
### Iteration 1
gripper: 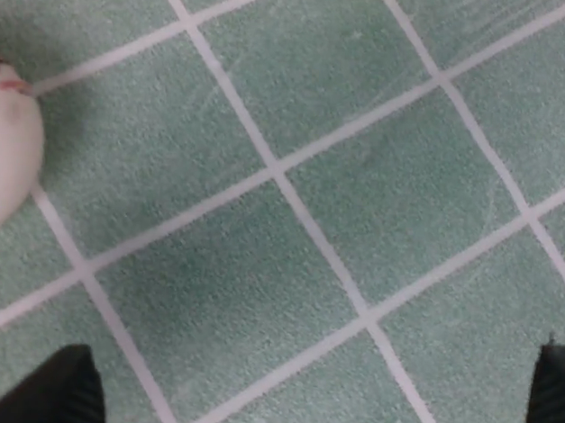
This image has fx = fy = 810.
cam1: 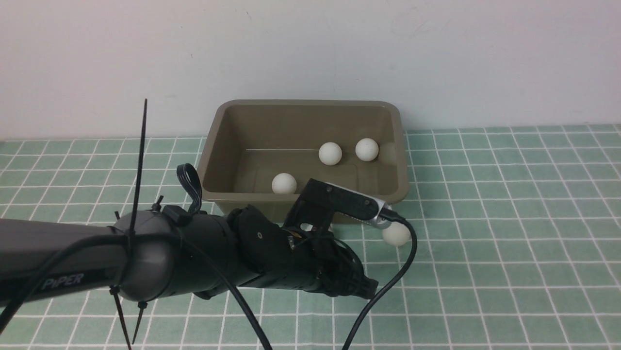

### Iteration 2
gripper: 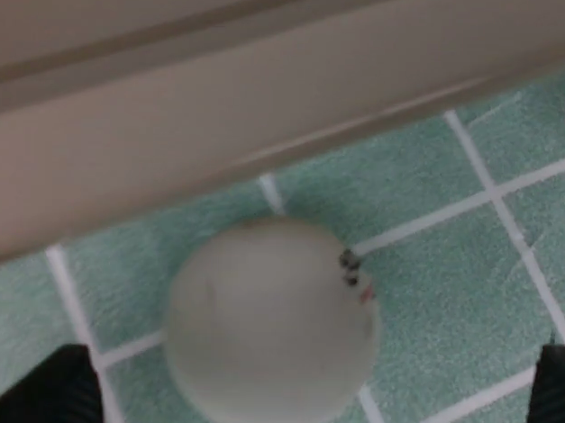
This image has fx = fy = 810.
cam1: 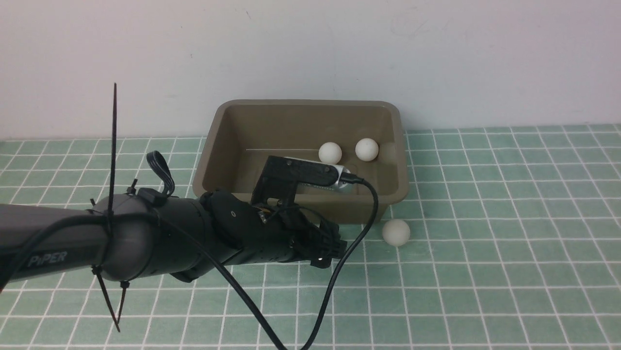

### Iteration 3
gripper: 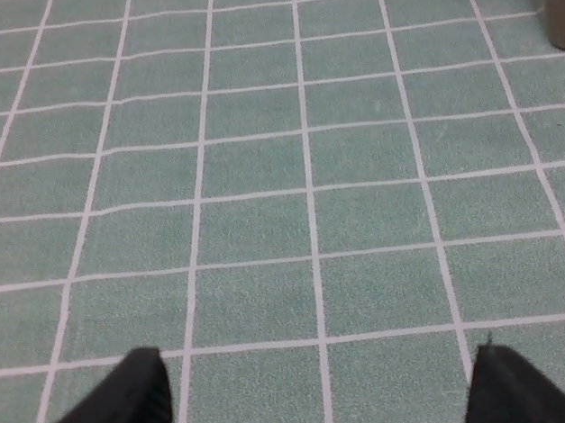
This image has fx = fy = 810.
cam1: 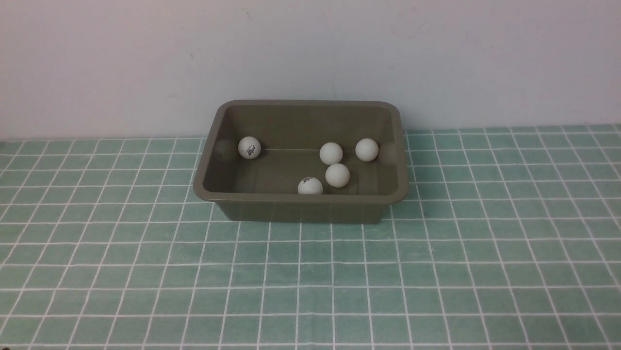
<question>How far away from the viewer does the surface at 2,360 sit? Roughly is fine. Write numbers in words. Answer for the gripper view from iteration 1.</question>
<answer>Sixteen centimetres.</answer>
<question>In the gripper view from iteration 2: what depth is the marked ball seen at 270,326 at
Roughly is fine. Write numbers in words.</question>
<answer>Fourteen centimetres.</answer>
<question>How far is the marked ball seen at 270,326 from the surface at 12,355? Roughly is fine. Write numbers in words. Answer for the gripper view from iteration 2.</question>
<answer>Six centimetres.</answer>
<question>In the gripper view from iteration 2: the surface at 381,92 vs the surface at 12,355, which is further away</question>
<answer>The surface at 12,355.</answer>
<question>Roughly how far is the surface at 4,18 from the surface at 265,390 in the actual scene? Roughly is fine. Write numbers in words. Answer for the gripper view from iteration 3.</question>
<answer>Thirty centimetres.</answer>
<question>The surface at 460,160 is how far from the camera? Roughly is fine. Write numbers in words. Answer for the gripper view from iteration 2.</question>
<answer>Nineteen centimetres.</answer>
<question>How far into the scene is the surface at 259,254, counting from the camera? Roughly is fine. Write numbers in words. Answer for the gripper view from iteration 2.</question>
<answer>Fifteen centimetres.</answer>
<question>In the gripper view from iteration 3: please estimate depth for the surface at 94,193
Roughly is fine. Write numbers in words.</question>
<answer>Thirty-five centimetres.</answer>
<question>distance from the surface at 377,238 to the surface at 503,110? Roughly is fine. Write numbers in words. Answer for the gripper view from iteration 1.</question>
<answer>Five centimetres.</answer>
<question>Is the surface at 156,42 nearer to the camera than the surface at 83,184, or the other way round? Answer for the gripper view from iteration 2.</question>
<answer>The surface at 83,184.</answer>
